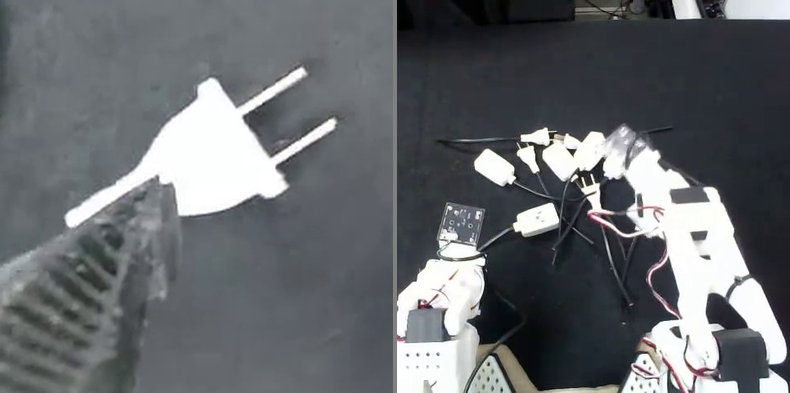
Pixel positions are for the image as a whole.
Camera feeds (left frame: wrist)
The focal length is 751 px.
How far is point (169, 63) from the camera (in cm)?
14.6
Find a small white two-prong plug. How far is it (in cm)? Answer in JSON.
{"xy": [217, 153], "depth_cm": 15.1}
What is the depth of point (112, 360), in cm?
9.3
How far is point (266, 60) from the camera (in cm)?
15.1
